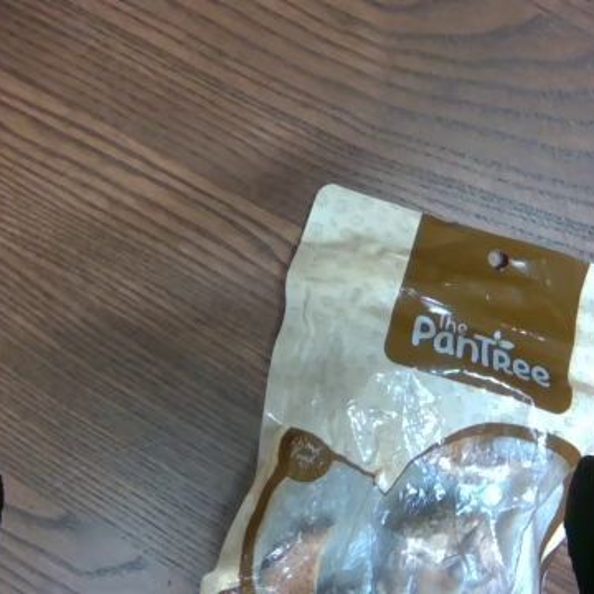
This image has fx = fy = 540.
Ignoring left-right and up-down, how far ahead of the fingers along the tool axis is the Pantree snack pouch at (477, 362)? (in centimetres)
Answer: Something like 9.6 centimetres.
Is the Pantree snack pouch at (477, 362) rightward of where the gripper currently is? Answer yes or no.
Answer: Yes
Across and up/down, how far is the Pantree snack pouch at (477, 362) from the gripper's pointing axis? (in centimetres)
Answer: Shift 7.5 centimetres right and 3.6 centimetres down.
